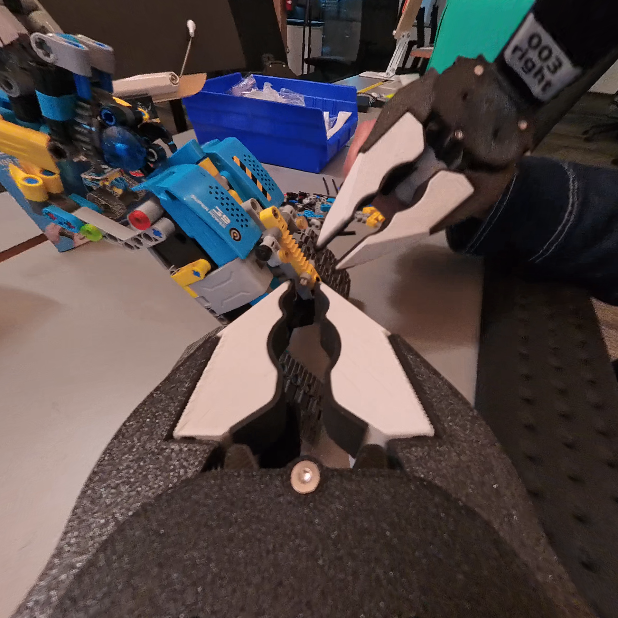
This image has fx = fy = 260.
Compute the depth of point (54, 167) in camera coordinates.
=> About 0.106 m from the camera.
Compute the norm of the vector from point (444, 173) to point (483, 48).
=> Somewhere around 1.257 m.
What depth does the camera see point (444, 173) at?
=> 0.164 m from the camera.
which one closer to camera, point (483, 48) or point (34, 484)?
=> It's point (34, 484).
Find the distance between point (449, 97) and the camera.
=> Depth: 0.161 m.
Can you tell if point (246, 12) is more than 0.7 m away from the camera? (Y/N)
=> Y
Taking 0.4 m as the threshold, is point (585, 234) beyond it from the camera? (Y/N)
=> N
